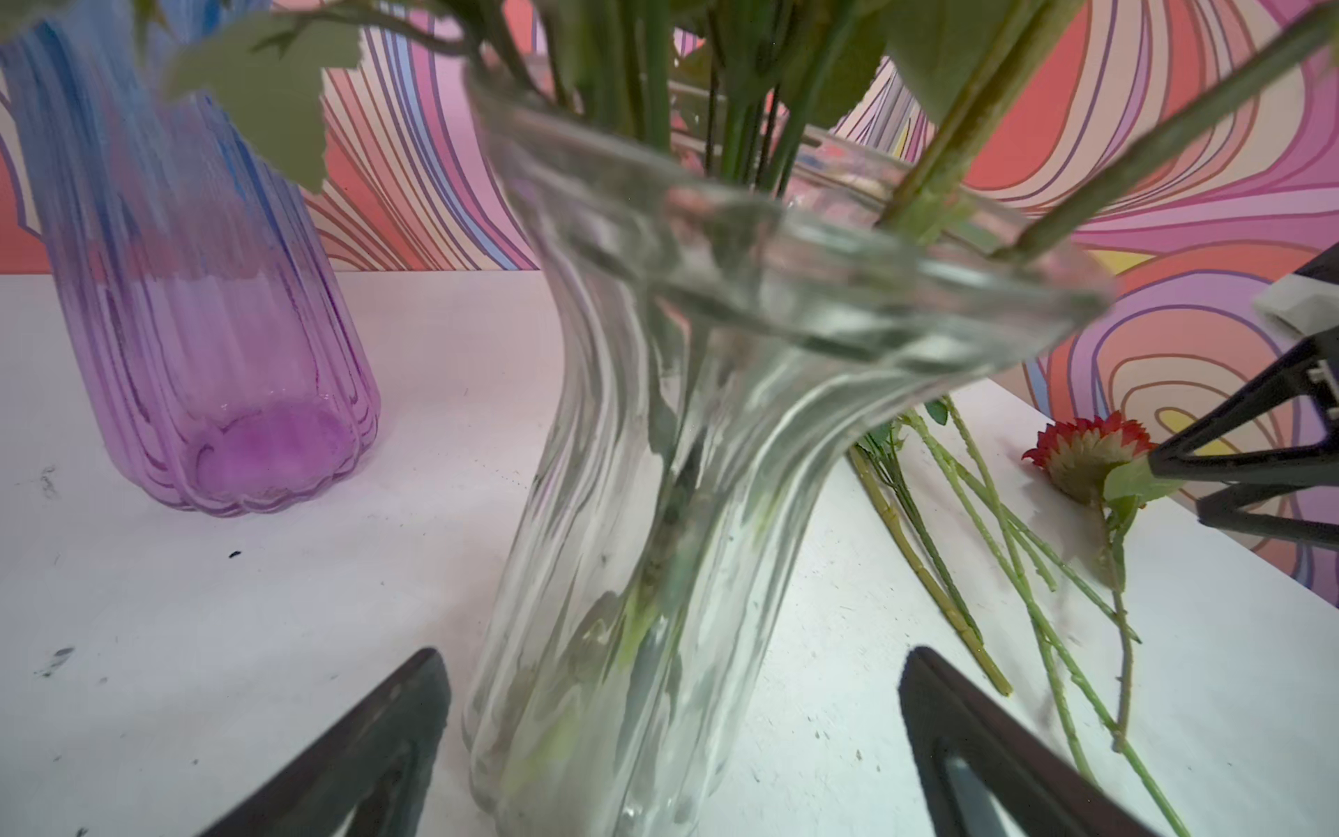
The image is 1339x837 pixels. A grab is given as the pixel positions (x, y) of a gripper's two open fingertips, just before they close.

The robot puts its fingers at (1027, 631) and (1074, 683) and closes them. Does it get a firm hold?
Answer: No

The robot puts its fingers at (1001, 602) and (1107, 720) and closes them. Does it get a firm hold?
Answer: Yes

